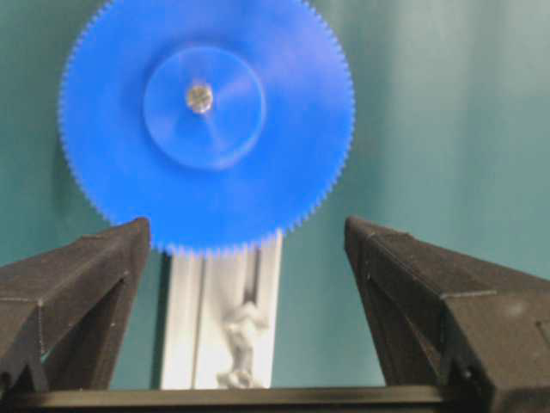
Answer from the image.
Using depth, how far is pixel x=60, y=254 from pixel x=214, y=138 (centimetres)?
14.7 centimeters

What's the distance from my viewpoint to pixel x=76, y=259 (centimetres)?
12.3 centimeters

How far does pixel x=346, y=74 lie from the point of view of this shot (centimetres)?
27.5 centimeters

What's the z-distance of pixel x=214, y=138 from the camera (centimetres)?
26.5 centimeters

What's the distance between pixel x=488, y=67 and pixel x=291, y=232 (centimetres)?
15.6 centimeters

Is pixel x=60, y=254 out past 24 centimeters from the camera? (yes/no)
no

